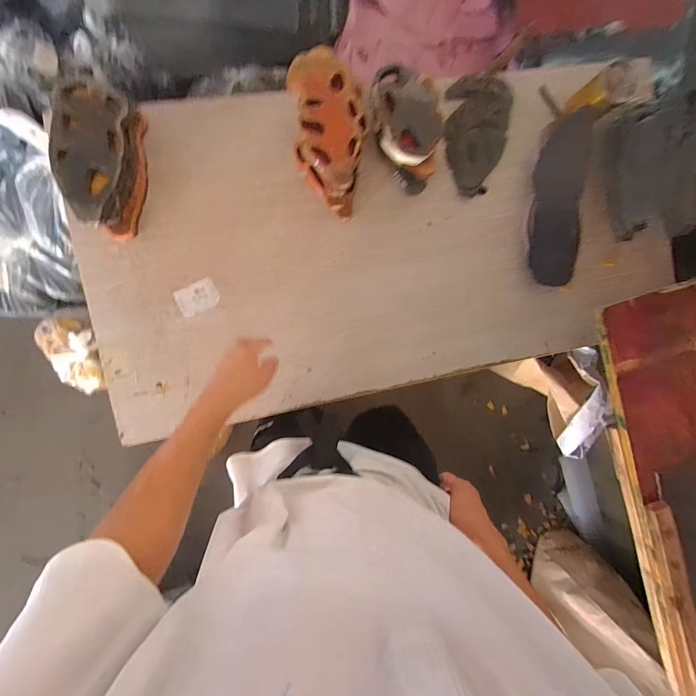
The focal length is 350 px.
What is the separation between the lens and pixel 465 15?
1252 mm

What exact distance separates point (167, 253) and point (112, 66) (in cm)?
88.9

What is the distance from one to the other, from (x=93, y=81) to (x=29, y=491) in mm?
1497

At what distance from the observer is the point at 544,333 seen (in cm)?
73.3

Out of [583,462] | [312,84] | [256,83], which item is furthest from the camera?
[583,462]

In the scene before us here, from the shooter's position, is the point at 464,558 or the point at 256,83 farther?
the point at 256,83

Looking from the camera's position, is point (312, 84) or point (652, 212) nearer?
point (312, 84)

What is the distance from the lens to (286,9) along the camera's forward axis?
1.00 metres

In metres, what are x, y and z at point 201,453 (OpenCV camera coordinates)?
(-0.178, 0.128, 0.418)

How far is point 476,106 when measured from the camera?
26.71 inches

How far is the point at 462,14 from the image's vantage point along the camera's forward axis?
1.25 metres

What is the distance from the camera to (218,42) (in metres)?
1.02

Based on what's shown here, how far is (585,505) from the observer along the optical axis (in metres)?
1.57

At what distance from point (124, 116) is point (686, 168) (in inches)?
37.55

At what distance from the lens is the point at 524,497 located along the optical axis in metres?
1.58

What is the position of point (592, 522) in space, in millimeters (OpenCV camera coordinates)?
(1111, 793, 1569)

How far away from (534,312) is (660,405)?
1.055 feet

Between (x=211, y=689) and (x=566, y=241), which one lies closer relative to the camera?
(x=211, y=689)

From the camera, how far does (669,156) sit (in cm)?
64.1

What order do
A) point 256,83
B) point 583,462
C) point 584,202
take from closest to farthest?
point 584,202
point 256,83
point 583,462

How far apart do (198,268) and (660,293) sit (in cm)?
85.5

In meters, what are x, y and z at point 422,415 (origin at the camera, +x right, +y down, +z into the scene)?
(0.380, 0.342, 1.750)

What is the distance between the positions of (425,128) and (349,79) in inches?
5.99
